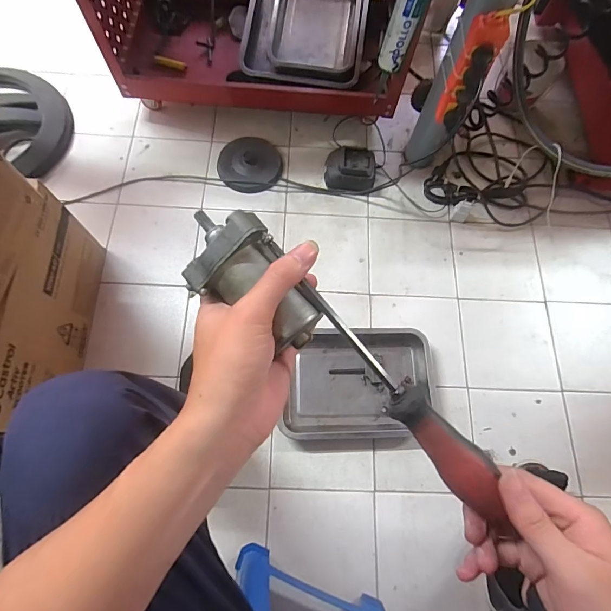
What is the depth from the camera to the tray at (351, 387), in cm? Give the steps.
Edge pixels: (290, 391), (433, 390)
Real size parallel to the image plane ≈ 29.4 cm
Size in the image = √((433 − 290)² + (391 − 390)²) = 143 px
Focal length ≈ 380 px
Distance from the camera = focal length × real size / size in the image = 380 × 29.4 / 143 = 78.1 cm
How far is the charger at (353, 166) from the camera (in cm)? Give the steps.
Edge pixels: (324, 169), (376, 169)
Real size parallel to the image plane ≈ 12.4 cm
Size in the image = 376 − 324 = 52 px
Distance from the camera = focal length × real size / size in the image = 380 × 12.4 / 52 = 90.6 cm
